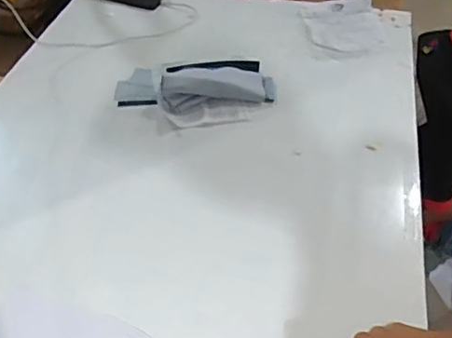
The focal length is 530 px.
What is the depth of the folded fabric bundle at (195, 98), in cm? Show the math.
Endpoints: (114, 100), (275, 88)
True size ≈ 30.7 cm
Size in the image = √((275 − 114)² + (100 − 88)²) = 161 px
Distance = focal length × true size ÷ size in the image = 530 × 30.7 ÷ 161 = 101.1 cm
